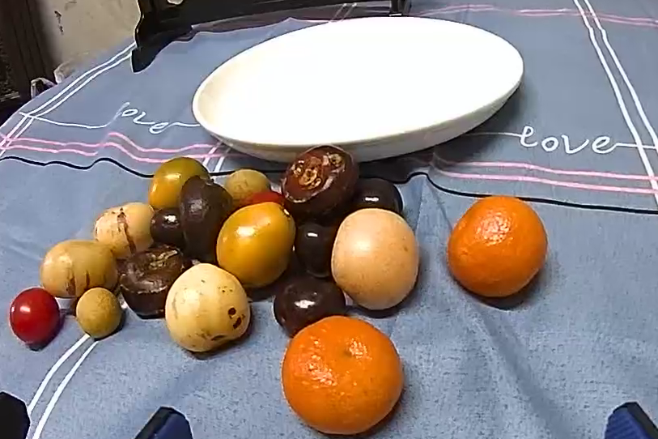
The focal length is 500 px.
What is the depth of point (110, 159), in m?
0.34
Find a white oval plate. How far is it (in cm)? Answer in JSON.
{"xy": [377, 87], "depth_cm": 38.9}
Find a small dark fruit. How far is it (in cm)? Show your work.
Position in the image: (306, 299)
Edge pixels: (274, 315), (338, 287)
Size in the image = sqrt((338 - 274)^2 + (315 - 287)^2) = 70 px
True size: about 3.1 cm
Distance from the camera = focal length * true size / size in the image = 500 * 3.1 / 70 = 22.1 cm
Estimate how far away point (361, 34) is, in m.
0.45
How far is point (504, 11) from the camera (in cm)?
51.5
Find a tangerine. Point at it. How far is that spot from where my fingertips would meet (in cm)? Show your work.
Where the fingertips would meet: pixel (405, 404), depth: about 12.9 cm
Tangerine: pixel (341, 372), depth: about 16.9 cm
Ahead = object depth - fingertip depth = 16.9 - 12.9 = 4.0 cm
Right of the fingertips: about -2.2 cm
Down from the fingertips: about 0.0 cm
Straight-line distance = sqrt(ahead^2 + right^2 + down^2) = sqrt(4.0^2 + (-2.2)^2 + 0.0^2) = 4.6 cm
